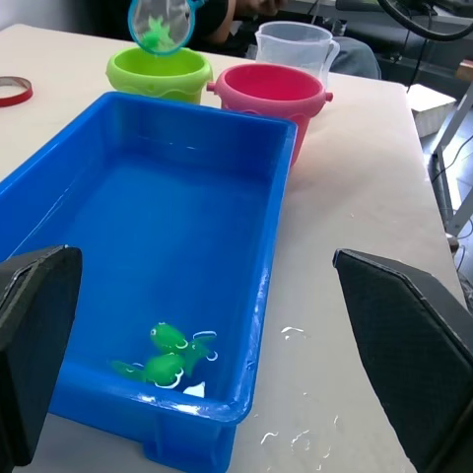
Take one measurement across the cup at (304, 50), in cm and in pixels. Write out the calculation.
True span ≈ 10.7 cm
Edge pixels: (256, 32), (331, 60)
Span in the image = √((331 - 256)² + (60 - 32)²) = 80 px
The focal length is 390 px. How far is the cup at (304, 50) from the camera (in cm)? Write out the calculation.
Depth = focal length × true span / span in the image = 390 × 10.7 / 80 = 52.2 cm
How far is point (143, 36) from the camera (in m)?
0.452
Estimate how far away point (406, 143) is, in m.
0.531
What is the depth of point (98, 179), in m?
0.386
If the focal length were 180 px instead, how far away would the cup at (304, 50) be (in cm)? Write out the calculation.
Depth = focal length × true span / span in the image = 180 × 10.7 / 80 = 24.1 cm
